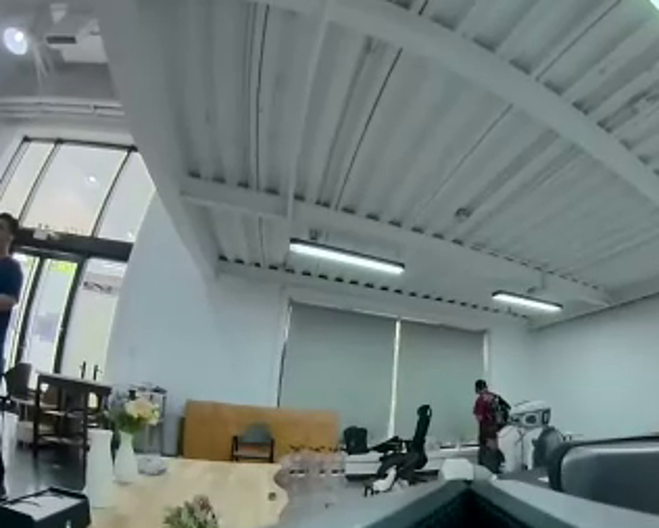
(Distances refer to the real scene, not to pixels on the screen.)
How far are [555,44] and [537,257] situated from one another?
100.63 inches

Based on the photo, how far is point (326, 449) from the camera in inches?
157.66

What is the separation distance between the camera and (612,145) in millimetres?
1483

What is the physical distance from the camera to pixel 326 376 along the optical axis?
4.596 metres

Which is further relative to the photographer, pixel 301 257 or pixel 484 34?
pixel 301 257

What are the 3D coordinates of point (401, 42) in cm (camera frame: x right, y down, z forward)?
(25.3, -105.9, 138.5)

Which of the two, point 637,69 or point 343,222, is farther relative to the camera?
point 343,222

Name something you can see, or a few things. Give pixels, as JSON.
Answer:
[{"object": "flowers", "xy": [190, 520]}]

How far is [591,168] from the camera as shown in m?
1.805

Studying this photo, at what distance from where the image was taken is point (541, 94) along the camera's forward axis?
1.438m

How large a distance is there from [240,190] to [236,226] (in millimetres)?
837

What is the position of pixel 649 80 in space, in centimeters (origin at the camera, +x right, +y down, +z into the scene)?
(160.7, -118.0, 107.8)

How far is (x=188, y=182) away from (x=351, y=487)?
387.1cm

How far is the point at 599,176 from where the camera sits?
1833 mm

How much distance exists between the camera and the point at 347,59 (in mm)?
1761

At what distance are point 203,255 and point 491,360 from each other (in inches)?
178.13

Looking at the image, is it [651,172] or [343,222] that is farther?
[343,222]

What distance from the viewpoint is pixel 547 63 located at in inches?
52.22
